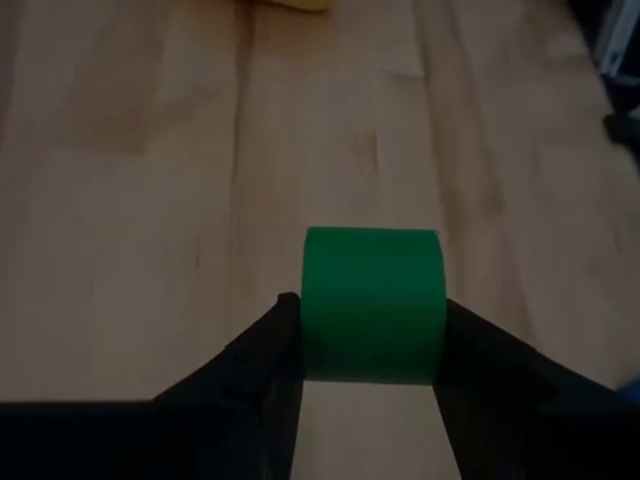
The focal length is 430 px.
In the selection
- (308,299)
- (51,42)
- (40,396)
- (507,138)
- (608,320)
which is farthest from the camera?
(507,138)

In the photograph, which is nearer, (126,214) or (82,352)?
(82,352)

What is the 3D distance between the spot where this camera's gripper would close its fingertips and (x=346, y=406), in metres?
0.115

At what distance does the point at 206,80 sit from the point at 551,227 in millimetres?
251

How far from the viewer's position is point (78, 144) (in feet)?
0.747

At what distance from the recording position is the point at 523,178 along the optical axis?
0.311 m

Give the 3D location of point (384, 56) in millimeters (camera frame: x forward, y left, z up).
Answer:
(324, -49, 138)

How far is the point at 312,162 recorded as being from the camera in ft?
0.869

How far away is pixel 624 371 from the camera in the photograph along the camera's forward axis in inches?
10.30

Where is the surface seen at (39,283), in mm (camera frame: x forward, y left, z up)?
(195, 125, -19)

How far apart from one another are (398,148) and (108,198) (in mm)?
177

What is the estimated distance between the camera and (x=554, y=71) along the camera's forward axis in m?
0.382

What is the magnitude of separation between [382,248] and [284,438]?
1.65 inches

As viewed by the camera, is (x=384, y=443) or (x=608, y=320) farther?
(x=608, y=320)

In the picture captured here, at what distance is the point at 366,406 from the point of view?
0.690 ft

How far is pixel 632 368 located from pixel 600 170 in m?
0.160

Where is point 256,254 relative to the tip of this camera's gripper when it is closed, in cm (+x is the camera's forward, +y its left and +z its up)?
(12.0, 4.6, 1.3)

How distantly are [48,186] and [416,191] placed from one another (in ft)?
0.675

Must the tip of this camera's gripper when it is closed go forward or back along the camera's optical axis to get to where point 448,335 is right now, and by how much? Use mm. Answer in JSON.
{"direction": "back", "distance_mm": 21}

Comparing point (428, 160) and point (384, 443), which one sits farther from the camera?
point (428, 160)

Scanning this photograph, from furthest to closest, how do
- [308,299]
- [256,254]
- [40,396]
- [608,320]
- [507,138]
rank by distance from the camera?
[507,138], [608,320], [256,254], [40,396], [308,299]

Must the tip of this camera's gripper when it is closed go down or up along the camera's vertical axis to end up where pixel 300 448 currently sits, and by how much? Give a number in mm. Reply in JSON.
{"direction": "down", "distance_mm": 74}

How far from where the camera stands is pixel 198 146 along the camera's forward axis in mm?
247

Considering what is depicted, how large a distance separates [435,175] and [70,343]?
228 millimetres

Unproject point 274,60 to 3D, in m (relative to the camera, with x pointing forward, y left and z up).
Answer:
(0.291, 0.031, 0.120)

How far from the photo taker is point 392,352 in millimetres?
87

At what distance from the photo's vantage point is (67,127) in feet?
0.756
